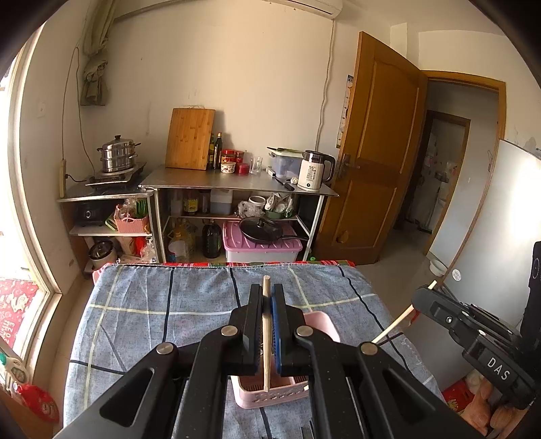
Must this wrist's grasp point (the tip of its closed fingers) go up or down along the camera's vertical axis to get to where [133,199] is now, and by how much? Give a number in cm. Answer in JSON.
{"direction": "up", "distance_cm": 25.9}

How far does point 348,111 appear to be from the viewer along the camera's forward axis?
1.128 m

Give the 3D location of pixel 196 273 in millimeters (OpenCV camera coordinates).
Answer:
(-187, 98, 519)

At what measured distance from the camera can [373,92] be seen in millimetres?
1039

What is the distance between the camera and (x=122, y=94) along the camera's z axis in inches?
37.80

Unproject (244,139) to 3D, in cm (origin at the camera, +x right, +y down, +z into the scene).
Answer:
(-17.3, -71.7, 141.4)

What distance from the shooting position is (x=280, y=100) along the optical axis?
1.307m

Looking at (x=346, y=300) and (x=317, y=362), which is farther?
(x=346, y=300)

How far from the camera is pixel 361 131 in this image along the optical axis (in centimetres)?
119.5

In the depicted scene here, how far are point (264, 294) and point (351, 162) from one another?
56.33 inches

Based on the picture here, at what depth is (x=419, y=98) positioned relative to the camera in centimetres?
107.7

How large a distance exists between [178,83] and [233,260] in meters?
1.337

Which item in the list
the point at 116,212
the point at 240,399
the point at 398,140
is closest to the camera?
the point at 240,399

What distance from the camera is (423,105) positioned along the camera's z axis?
1.114 meters

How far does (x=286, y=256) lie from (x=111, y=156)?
52.49 inches

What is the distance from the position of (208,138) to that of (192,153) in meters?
0.153

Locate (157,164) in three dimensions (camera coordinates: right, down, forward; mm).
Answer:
(-834, -543, 1336)

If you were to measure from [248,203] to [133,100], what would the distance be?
4.010 ft

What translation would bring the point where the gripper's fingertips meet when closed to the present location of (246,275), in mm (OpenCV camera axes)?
(-58, 70, 418)

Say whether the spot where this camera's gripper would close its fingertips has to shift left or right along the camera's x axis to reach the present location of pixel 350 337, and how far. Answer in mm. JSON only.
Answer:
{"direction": "right", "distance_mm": 189}

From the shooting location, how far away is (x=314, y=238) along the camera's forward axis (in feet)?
5.280

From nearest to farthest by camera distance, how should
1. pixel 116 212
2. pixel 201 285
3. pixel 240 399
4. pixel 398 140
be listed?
pixel 240 399
pixel 201 285
pixel 116 212
pixel 398 140

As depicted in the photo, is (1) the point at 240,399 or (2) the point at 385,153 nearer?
(1) the point at 240,399

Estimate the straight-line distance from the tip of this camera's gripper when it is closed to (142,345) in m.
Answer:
0.354

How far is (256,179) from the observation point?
132.9 cm

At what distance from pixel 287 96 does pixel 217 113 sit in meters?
0.530

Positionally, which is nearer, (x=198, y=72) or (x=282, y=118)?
(x=198, y=72)
